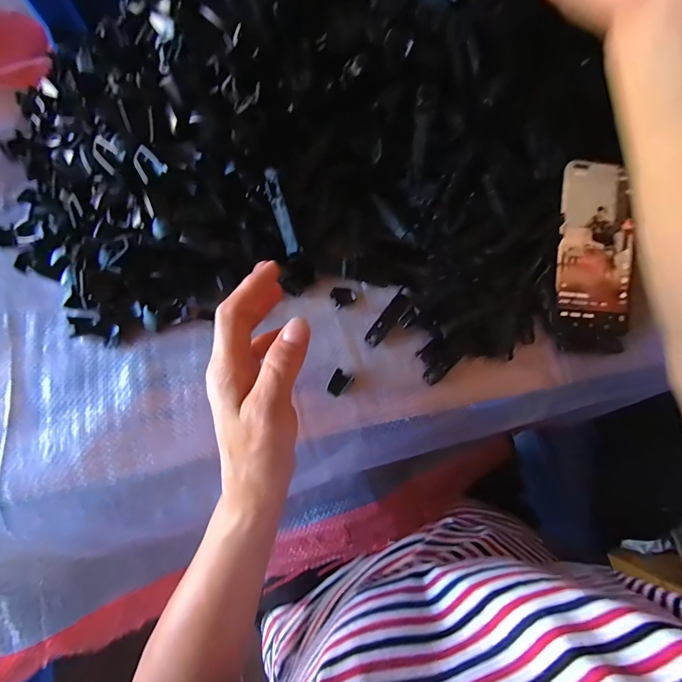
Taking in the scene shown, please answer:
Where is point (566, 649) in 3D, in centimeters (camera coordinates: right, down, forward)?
(10.9, 14.9, 16.9)

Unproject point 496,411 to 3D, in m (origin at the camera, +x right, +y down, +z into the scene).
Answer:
(0.141, 0.064, 0.316)

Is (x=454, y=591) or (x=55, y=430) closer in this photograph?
(x=454, y=591)

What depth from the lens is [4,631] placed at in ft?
0.913

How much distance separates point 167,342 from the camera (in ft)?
1.036

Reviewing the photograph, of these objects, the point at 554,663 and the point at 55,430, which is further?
the point at 55,430

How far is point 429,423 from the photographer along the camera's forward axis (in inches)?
12.36

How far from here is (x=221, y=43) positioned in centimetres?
24.9

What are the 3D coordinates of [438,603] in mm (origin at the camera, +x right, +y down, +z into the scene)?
(61, 165, 220)

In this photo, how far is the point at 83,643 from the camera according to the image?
290 millimetres

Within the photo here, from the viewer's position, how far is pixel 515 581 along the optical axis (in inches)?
8.03

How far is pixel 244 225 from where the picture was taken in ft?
0.969

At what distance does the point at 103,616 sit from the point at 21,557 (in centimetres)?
8.8

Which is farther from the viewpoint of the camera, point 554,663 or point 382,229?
point 382,229

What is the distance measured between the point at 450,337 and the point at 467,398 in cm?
5.7

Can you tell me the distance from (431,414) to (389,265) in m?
0.143

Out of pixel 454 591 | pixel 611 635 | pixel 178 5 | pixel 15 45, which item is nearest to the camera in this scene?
pixel 611 635

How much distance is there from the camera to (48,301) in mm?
318

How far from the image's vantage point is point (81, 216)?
0.980 feet

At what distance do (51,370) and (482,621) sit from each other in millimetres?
374

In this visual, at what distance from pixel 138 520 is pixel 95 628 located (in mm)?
103

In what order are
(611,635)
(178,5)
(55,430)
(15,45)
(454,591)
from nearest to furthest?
1. (611,635)
2. (454,591)
3. (178,5)
4. (55,430)
5. (15,45)

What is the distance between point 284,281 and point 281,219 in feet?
0.184
